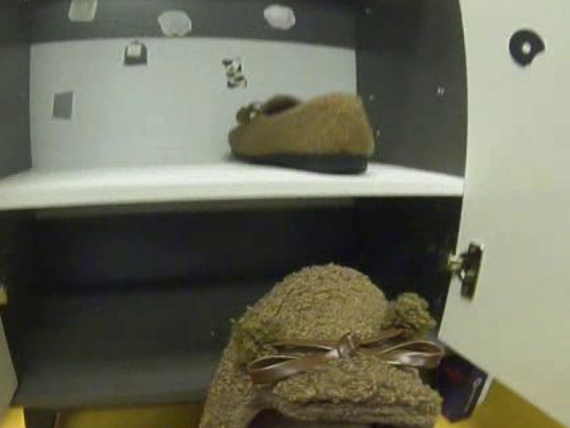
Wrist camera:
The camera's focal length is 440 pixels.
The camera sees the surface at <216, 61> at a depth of 0.549m.
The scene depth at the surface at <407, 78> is 0.508m.
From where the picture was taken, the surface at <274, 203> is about 0.602m away.
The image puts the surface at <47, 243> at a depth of 0.511m.
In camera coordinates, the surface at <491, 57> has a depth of 0.357m.
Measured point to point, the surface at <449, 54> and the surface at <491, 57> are 0.068m apart.
